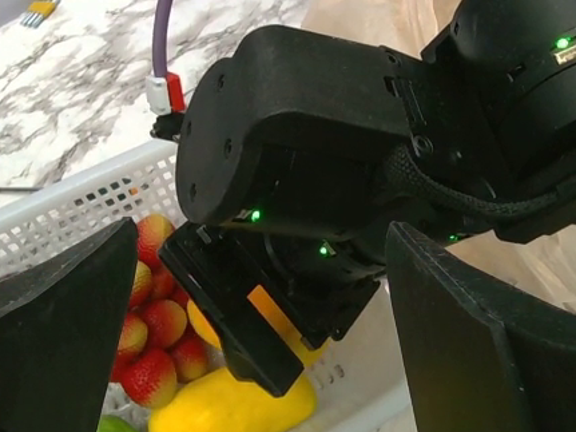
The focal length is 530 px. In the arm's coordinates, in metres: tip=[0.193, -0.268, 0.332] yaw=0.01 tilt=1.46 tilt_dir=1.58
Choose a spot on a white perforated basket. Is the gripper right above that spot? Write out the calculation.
White perforated basket: pixel (357, 377)
Spot straight below the gripper: (287, 364)
Offset right in the image ≈ 0.046 m
Offset up in the image ≈ 0.025 m, ignoring height (the point only appears below the landing spot because of the viewpoint)
Image right, in the arm's axes = (cos(yaw), sin(yaw)) = (cos(0.01), sin(0.01)) = (1.000, 0.010)
Image up, in the arm's axes = (-sin(yaw), cos(yaw)) = (-0.010, 1.000)
Move = offset right · image right + offset up · image up = 0.046 · (1.000, 0.010) + 0.025 · (-0.010, 1.000) = (0.046, 0.025) m
Target = tip + move = (0.193, -0.268) + (0.046, 0.025) = (0.239, -0.243) m
Distance to move = √(0.046² + 0.025²) = 0.052 m
Lined up (within 0.02 m)? 0.052 ≥ 0.02, so no
